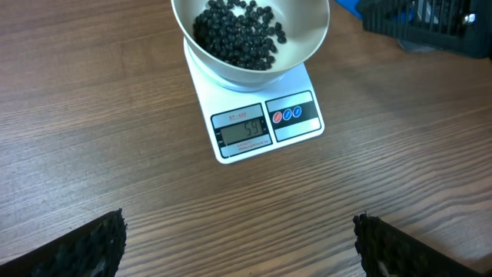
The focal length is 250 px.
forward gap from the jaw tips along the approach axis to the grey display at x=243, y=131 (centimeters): 21.5
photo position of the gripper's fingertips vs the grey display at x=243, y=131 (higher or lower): lower
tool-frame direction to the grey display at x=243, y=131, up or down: down
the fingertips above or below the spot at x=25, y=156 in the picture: below
